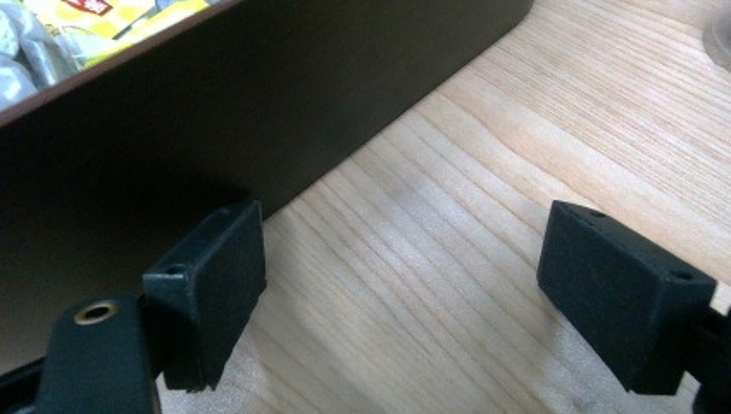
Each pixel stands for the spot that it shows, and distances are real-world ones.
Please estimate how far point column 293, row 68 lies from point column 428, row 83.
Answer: roughly 63 mm
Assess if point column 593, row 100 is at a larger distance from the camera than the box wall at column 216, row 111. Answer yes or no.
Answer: Yes.
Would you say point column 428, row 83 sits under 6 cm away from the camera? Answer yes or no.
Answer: No.
